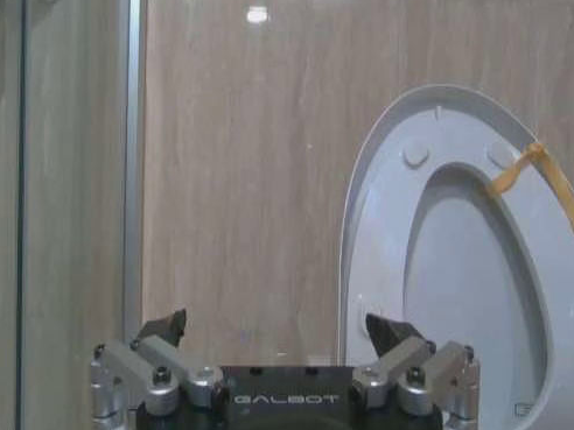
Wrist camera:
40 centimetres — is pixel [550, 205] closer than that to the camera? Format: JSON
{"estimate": false}

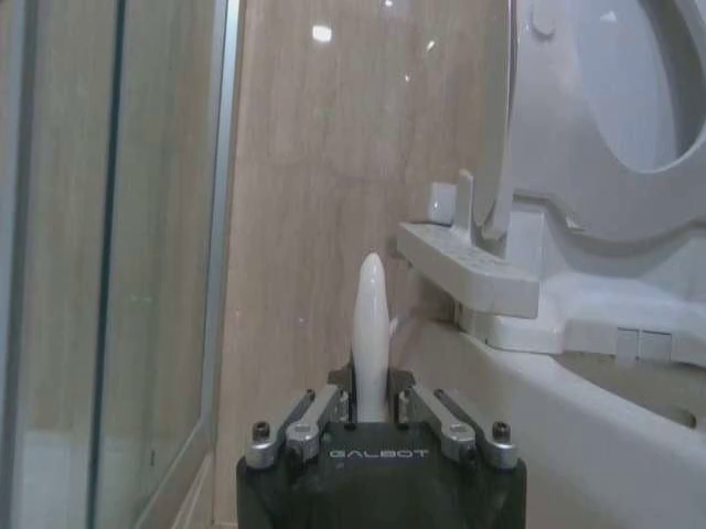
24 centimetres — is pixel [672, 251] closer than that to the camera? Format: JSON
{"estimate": false}

